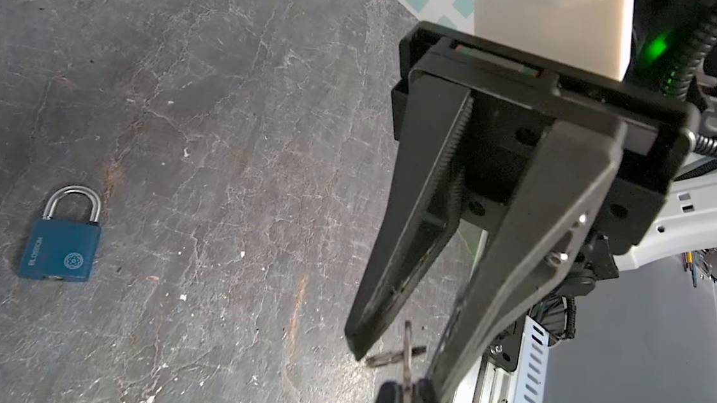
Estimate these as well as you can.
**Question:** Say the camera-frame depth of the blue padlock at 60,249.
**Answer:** About 28.2 cm from the camera.

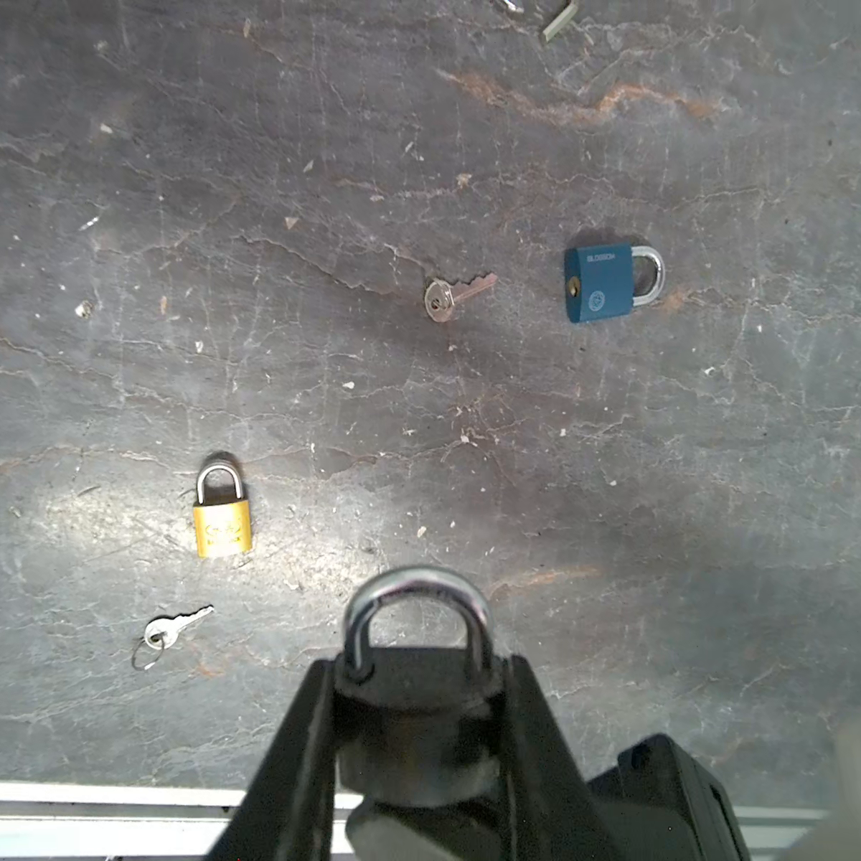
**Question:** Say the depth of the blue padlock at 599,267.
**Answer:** About 25.9 cm from the camera.

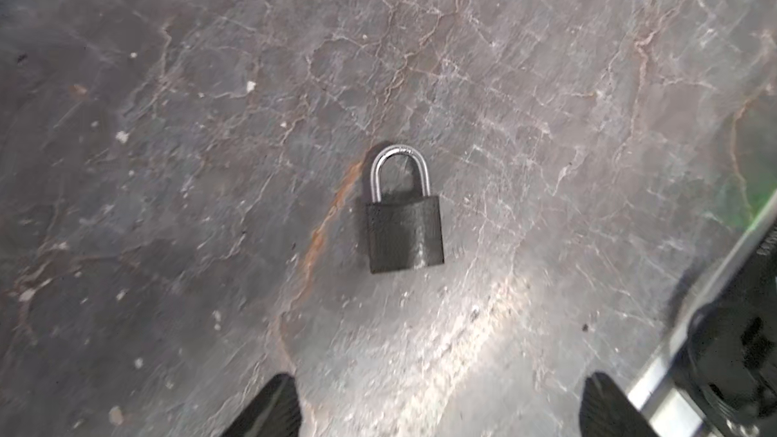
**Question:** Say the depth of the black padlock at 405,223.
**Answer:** About 18.3 cm from the camera.

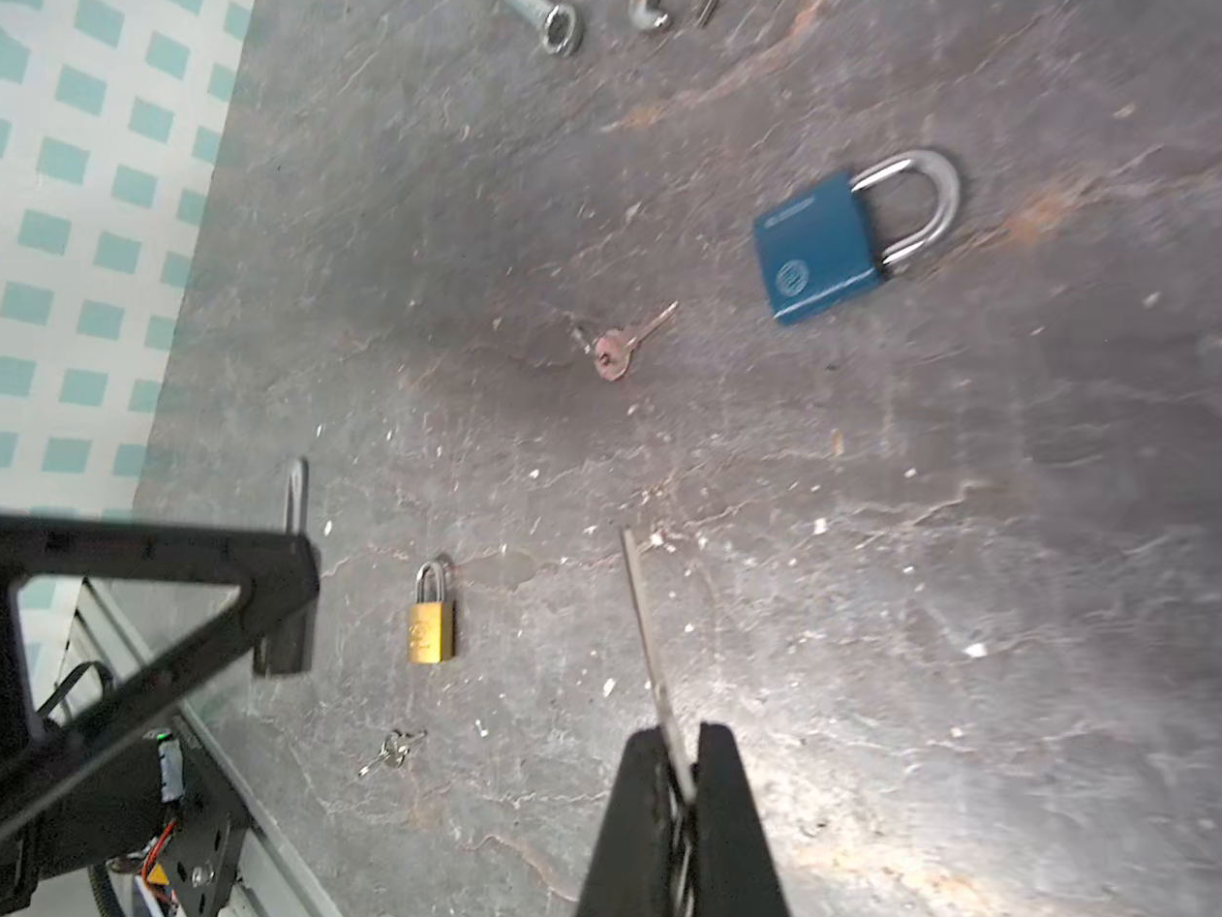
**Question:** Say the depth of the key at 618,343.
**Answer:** About 26.4 cm from the camera.

